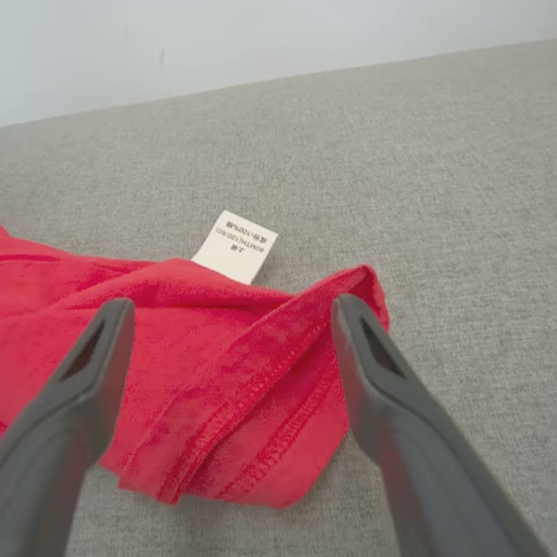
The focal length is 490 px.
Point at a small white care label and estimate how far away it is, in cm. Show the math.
Location: (239, 242)
Edge pixels: (209, 234), (263, 261)
Size in pixels = sqrt((263 - 209)^2 + (261 - 234)^2) = 60 px
True size: about 2.5 cm
Distance = focal length * true size / size in pixels = 490 * 2.5 / 60 = 20.4 cm
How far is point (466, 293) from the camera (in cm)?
19.5
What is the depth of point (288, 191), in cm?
26.2
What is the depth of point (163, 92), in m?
0.61
